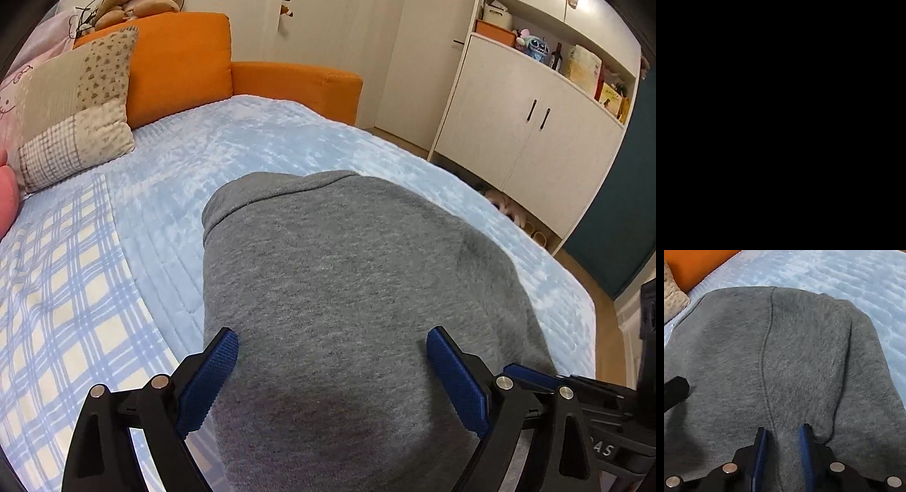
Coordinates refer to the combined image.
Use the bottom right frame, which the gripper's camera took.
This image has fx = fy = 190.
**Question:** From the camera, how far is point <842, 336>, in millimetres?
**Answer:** 116 millimetres.

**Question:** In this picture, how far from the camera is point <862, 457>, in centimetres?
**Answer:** 9.0 centimetres.

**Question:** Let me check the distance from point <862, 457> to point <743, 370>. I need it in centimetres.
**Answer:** 10.0 centimetres.

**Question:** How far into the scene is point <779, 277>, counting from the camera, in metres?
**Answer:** 0.305 metres.

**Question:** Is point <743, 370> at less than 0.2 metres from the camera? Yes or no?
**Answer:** Yes.

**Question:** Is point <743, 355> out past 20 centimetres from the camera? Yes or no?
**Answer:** No.

